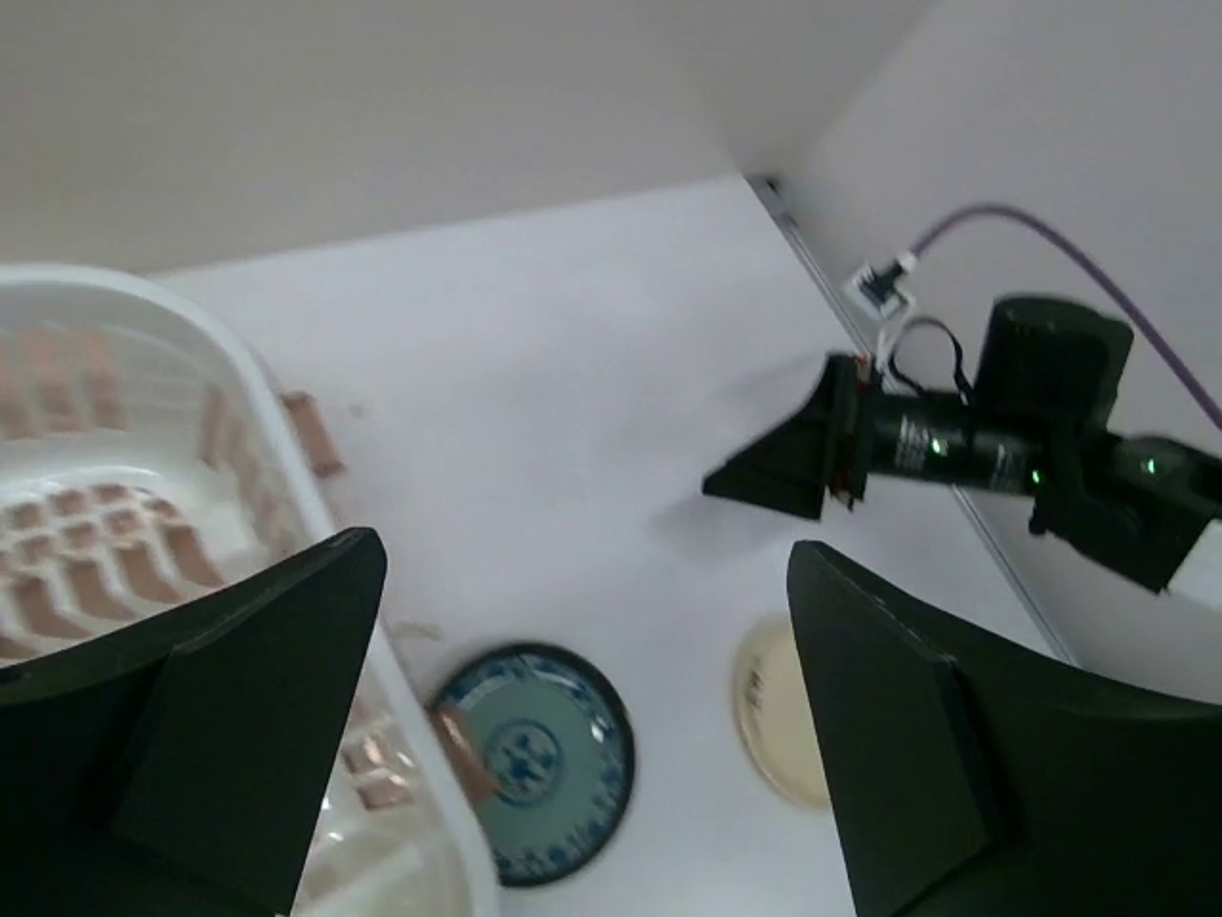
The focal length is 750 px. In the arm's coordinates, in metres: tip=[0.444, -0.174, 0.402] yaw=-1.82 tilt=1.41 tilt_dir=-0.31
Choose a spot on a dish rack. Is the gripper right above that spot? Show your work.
Dish rack: pixel (159, 482)
Spot straight below the gripper: (413, 731)
Error right in the image: about -0.158 m
Error up in the image: about 0.158 m
Image right, in the arm's axes = (cos(yaw), sin(yaw)) = (cos(-1.82), sin(-1.82)) = (-0.247, -0.969)
Image up, in the arm's axes = (-sin(yaw), cos(yaw)) = (0.969, -0.247)
Move = error right * image right + error up * image up = -0.158 * (-0.247, -0.969) + 0.158 * (0.969, -0.247) = (0.192, 0.114) m
Target = tip + move = (0.444, -0.174) + (0.192, 0.114) = (0.636, -0.060) m
Distance to move = sqrt(0.192^2 + 0.114^2) = 0.223 m
Lined up (within 0.02 m)? 0.223 >= 0.02, so no
